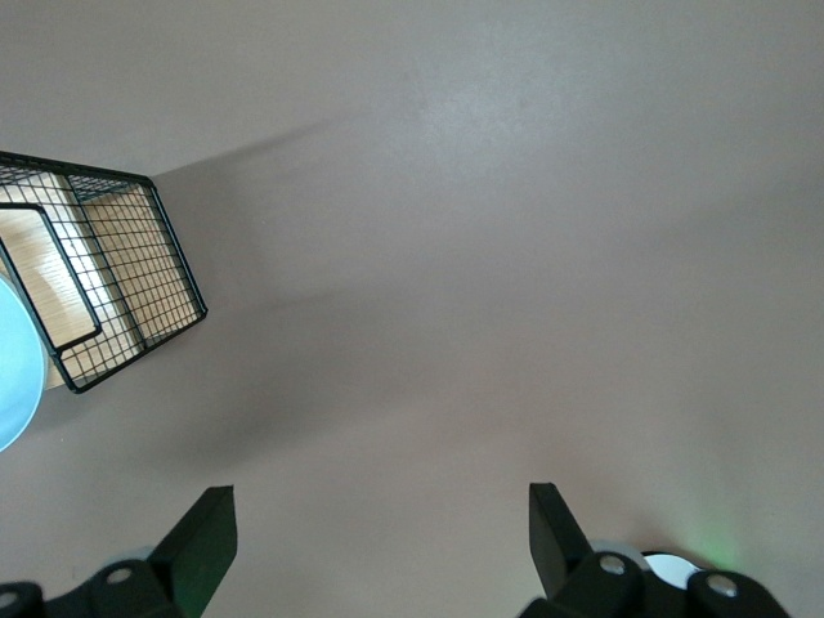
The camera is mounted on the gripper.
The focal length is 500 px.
Straight-line range from the fingertips to the plate at column 10, row 374: 37.7 centimeters.
